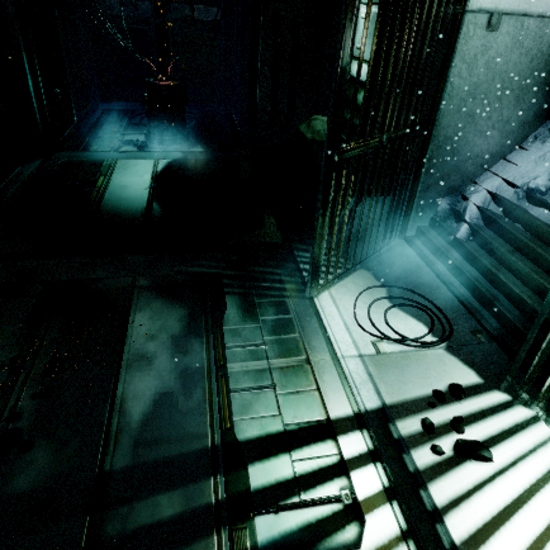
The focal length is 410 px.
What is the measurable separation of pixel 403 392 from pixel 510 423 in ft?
2.50

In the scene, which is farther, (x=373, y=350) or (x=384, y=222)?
(x=384, y=222)

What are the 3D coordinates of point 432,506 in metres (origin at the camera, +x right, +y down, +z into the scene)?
(0.95, 1.38, 2.60)

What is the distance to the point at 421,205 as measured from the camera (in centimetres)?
502

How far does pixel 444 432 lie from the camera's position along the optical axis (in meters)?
3.01

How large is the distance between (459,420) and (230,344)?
1.85 meters

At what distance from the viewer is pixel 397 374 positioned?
11.2 feet

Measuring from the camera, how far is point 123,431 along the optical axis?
283cm

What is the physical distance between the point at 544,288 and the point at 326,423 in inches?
94.9

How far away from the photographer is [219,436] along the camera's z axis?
2.85m

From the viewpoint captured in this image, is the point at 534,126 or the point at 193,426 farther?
the point at 534,126

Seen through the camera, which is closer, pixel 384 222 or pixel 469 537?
pixel 469 537

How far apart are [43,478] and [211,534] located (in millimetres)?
1073

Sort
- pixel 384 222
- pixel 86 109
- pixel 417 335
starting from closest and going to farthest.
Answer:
pixel 417 335, pixel 384 222, pixel 86 109

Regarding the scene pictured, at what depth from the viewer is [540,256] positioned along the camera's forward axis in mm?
3929

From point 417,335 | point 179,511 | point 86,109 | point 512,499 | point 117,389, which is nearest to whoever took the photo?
point 179,511

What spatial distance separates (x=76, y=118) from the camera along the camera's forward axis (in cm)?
822

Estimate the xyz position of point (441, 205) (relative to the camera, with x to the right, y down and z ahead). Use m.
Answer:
(2.06, -0.87, 4.98)

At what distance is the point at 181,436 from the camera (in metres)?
2.83

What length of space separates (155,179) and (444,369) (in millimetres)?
4937

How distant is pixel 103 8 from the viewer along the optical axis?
28.8 feet

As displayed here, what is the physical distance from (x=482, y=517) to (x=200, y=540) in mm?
1648

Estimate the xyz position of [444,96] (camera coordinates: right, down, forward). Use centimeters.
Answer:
(183, -194, 425)
